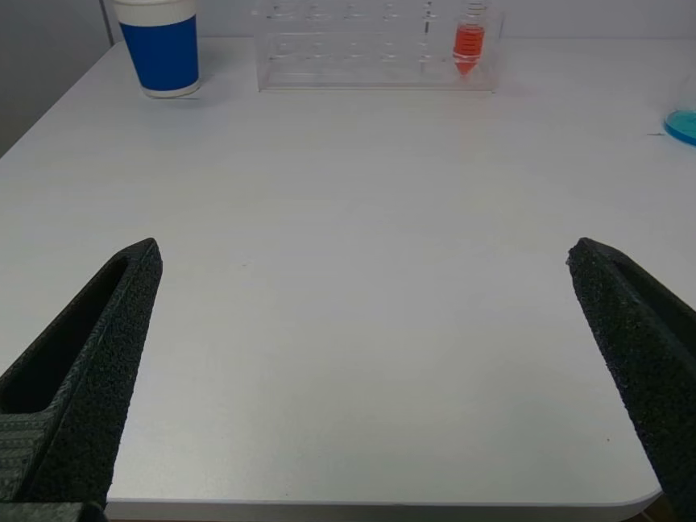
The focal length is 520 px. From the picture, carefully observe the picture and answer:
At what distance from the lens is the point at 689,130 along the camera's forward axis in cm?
44.7

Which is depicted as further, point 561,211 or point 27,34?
point 27,34

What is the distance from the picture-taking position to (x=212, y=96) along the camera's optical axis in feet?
1.695

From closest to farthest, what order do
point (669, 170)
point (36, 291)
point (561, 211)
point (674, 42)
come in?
point (36, 291)
point (561, 211)
point (669, 170)
point (674, 42)

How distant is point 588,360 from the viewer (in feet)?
0.877

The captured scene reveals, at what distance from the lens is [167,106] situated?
500mm

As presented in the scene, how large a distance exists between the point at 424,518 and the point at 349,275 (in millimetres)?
145

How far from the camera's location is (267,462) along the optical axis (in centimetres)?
21.9

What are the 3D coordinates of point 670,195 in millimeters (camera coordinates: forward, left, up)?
(387, -234, 48)

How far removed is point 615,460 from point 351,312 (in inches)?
5.58

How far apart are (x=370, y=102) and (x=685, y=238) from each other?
291 mm

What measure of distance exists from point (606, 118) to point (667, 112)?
0.063 metres

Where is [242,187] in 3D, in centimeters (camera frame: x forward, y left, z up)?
(38.8, 8.0, 5.5)

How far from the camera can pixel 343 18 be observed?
0.516m

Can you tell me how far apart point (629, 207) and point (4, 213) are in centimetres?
44.4

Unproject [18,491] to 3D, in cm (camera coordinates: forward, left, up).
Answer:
(6.0, 4.0, -2.8)

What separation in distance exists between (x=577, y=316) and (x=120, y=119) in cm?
41.9

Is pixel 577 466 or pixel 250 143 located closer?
pixel 577 466

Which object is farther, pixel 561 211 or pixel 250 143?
pixel 250 143

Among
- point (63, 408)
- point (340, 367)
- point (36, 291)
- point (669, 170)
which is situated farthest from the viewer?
point (669, 170)

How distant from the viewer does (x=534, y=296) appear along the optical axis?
0.995 feet

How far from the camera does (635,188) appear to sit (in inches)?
15.53

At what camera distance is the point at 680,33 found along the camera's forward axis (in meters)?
0.673
